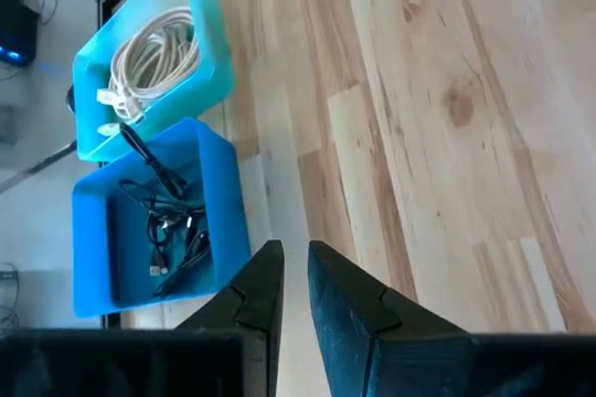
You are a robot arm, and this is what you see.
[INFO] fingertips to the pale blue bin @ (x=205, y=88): left by 7.8 centimetres, up by 3.7 centimetres and forward by 33.6 centimetres
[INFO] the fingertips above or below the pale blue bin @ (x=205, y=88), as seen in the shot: below
